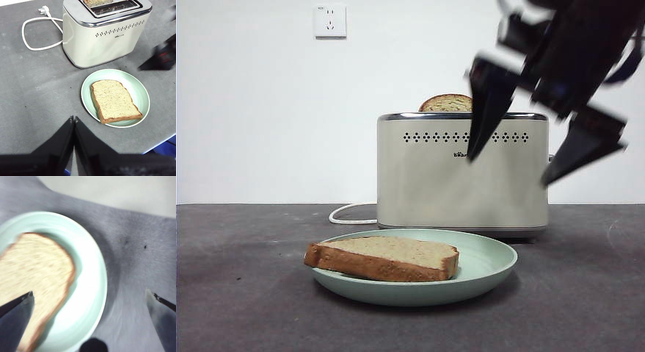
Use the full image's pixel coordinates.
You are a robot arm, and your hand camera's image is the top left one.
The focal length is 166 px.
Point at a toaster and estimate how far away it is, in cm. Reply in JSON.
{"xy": [100, 40], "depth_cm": 46.1}
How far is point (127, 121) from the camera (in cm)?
45.1
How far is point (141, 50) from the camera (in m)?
0.638
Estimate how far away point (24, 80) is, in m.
0.527
